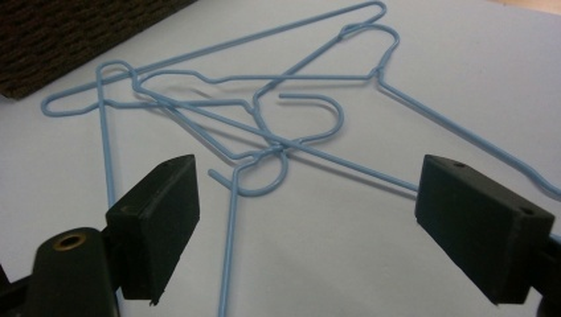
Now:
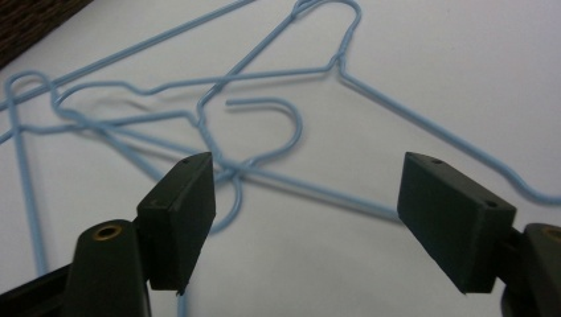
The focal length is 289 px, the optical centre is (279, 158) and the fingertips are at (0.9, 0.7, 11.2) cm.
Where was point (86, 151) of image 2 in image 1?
[155, 123]
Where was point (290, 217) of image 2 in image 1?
[328, 189]
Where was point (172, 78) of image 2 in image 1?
[235, 73]
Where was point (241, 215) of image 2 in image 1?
[285, 184]
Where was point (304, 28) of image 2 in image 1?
[349, 47]
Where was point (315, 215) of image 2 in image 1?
[351, 190]
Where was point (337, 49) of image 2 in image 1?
[377, 64]
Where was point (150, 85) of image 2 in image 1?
[216, 76]
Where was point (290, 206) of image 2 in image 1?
[329, 180]
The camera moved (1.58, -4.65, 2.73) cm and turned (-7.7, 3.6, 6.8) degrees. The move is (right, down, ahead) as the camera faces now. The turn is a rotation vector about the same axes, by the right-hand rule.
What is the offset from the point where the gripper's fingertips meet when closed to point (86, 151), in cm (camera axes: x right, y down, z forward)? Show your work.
In image 1: (155, 123)
Lens distortion: small
With the camera's turn undone = (155, 123) rotated by (7.7, -3.6, -6.8) degrees = (124, 98)
Parallax in y = 98 - 151 = -53 px
Pixels from centre = 98 - 158 = -60 px
Depth = (focal length · move down - pixels from centre · move ahead) / parallax = (289 · (-4.65) - (-60) · 2.73) / (-53) = (-1343.85 - (-163.8)) / (-53) = -1180.05 / (-53) = 22.3 cm
Right of the camera ≈ -15.1 cm
Down from the camera ≈ -0.5 cm
Offset = (right, down, depth) - fingertips = (-15.1, -0.5, 22.3) - (0.9, 0.7, 11.2) = (-16.0, -1.2, 11.1) cm
If I closed now, would that point be between the fingertips? no
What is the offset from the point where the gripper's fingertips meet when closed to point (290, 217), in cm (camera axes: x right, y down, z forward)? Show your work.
In image 1: (328, 189)
Lens distortion: small
With the camera's turn undone = (328, 189) rotated by (7.7, -3.6, -6.8) degrees = (310, 145)
Parallax in y = 145 - 217 = -72 px
Pixels from centre = 145 - 158 = -13 px
Depth = (focal length · move down - pixels from centre · move ahead) / parallax = (289 · (-4.65) - (-13) · 2.73) / (-72) = (-1343.85 - (-35.49)) / (-72) = -1308.36 / (-72) = 18.2 cm
Right of the camera = (x - centre x) · depth / focal length = (290 - 279) · 18.2 / 289 = 0.7 cm
Down from the camera = (y - centre y) · depth / focal length = (217 - 158) · 18.2 / 289 = 3.7 cm
Offset = (right, down, depth) - fingertips = (0.7, 3.7, 18.2) - (0.9, 0.7, 11.2) = (-0.2, 3.0, 7.0) cm
If I closed now, would that point be between the fingertips? no
